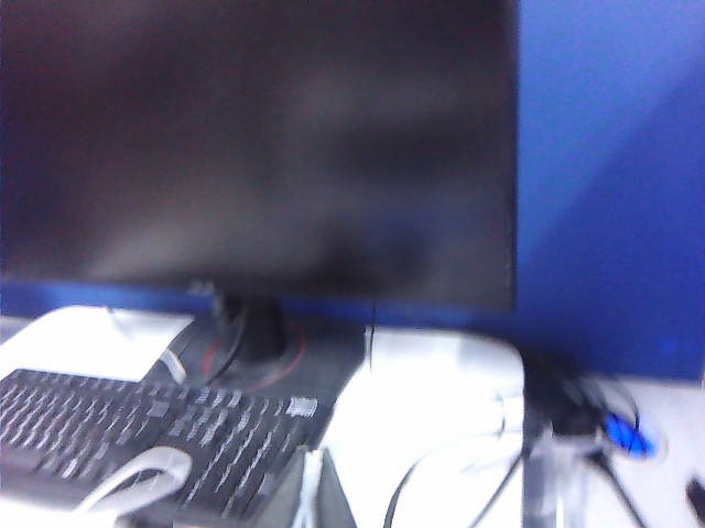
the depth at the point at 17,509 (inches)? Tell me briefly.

The depth of the point at 17,509 is 18.9 in.

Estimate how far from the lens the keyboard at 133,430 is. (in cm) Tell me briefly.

The range from the camera to the keyboard at 133,430 is 49.9 cm.

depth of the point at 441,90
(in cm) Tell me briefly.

The z-distance from the camera to the point at 441,90 is 35.5 cm.

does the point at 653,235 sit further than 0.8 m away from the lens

no

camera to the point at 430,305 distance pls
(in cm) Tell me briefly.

The camera is separated from the point at 430,305 by 44.8 cm.

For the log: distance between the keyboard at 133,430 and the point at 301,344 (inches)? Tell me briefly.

The distance of the keyboard at 133,430 from the point at 301,344 is about 8.3 in.

